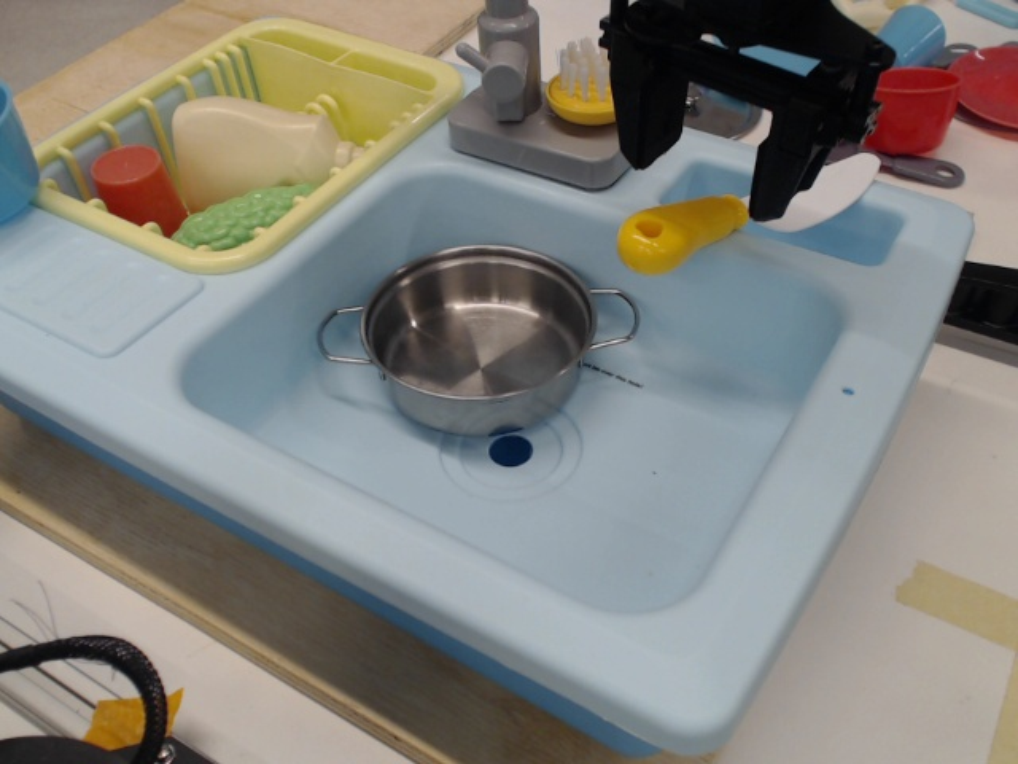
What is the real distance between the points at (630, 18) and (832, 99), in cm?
7.5
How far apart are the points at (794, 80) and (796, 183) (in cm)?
3.3
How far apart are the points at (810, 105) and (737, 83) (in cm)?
3.1
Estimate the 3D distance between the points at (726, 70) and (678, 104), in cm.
4.3
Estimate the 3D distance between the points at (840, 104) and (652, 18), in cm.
6.9
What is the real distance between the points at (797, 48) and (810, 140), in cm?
2.9
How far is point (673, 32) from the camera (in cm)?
33.1
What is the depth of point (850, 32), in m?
0.29
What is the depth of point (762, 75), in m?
0.31
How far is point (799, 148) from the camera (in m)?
0.30
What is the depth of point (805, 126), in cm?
29.9
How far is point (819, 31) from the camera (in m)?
0.29
